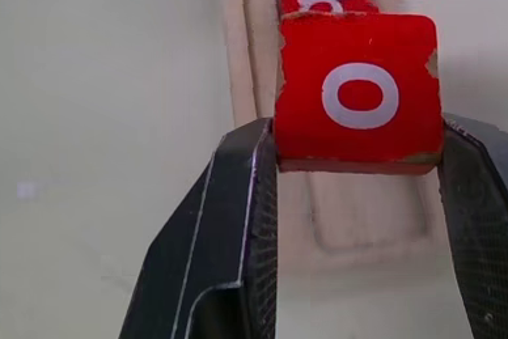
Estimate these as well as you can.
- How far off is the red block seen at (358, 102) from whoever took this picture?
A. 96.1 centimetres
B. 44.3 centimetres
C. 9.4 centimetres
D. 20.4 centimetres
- C
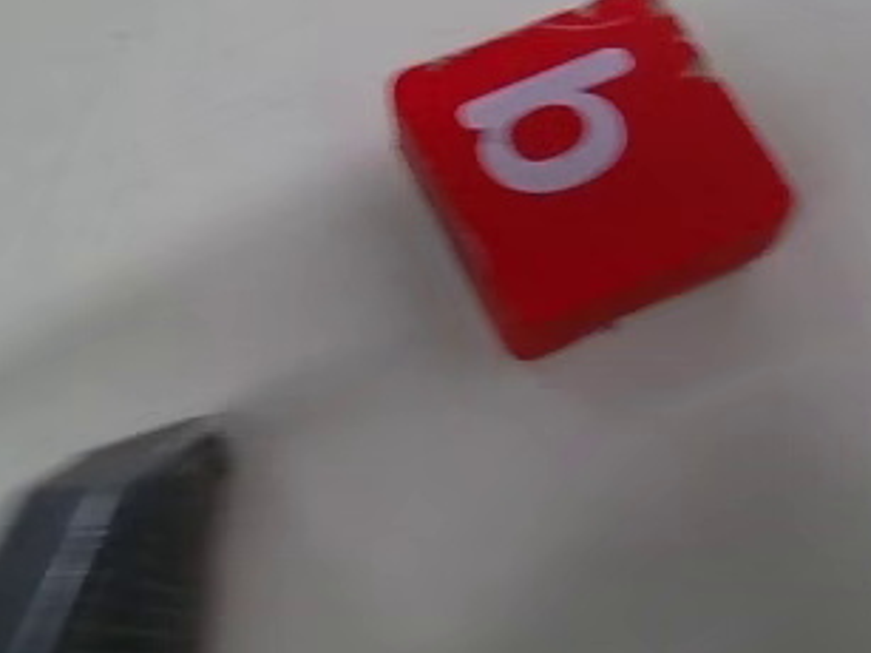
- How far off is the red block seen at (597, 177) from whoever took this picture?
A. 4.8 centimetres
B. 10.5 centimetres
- B
